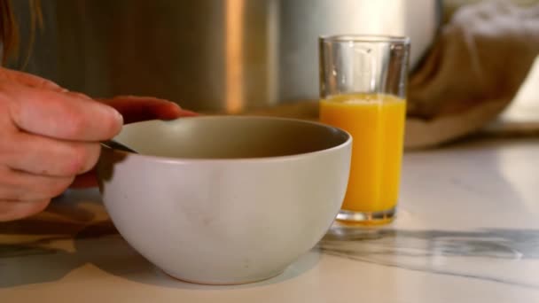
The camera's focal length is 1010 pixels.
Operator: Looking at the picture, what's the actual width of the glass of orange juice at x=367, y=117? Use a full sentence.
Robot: A grasp on the glass of orange juice at x=367, y=117 requires a jaw opening of about 61 millimetres.
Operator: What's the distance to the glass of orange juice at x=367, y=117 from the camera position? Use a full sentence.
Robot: The distance from the camera to the glass of orange juice at x=367, y=117 is 731 millimetres.
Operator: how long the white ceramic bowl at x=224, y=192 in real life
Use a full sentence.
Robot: End to end, the white ceramic bowl at x=224, y=192 spans about 141 millimetres.
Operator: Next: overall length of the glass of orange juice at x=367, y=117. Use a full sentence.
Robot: In real life, the glass of orange juice at x=367, y=117 is about 138 millimetres long.
